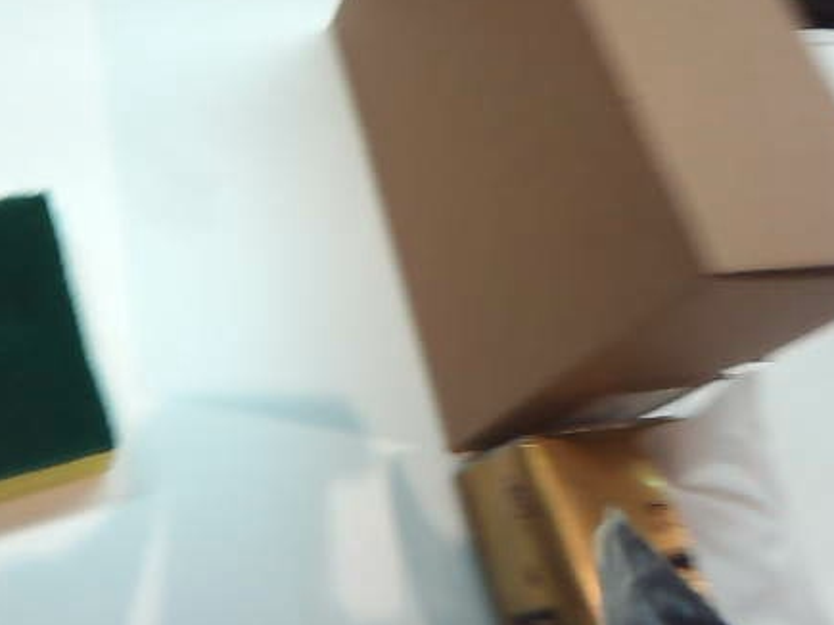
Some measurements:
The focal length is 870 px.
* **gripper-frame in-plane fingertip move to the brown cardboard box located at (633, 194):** 3.6 inches to the right, then 1.6 inches down
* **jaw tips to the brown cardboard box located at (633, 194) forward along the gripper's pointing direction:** 6.2 inches
